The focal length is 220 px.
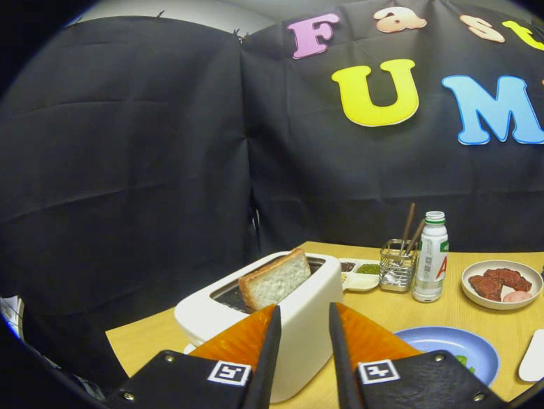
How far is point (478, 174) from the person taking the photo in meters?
0.479

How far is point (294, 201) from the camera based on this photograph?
90.6 cm

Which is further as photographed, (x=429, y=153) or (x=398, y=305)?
(x=429, y=153)

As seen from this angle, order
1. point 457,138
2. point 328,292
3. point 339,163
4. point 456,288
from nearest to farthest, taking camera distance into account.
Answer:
point 328,292 → point 456,288 → point 457,138 → point 339,163

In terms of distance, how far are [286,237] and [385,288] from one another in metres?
0.570

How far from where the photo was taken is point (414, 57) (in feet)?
1.707

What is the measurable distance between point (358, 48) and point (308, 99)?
35.0 centimetres

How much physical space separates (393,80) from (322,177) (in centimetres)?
51.5

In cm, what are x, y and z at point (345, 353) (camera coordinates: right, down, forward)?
(2.9, 7.5, 7.3)

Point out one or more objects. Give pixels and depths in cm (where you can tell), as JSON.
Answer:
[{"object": "white toaster", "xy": [306, 326], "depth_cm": 20.1}, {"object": "leafy greens", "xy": [464, 361]}, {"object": "wire holder", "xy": [397, 266]}, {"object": "bottle", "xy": [431, 257], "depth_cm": 32.1}]

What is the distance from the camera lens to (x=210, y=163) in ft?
2.882

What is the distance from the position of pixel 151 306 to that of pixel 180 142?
717 millimetres

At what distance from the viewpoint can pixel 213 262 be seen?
2.879 feet

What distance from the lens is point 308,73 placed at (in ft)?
2.596

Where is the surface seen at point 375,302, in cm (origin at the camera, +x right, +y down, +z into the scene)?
(21.5, 24.5, 40.3)

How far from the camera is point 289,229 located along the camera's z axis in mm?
945

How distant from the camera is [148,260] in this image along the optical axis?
0.694 m

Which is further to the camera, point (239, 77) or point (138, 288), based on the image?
point (239, 77)
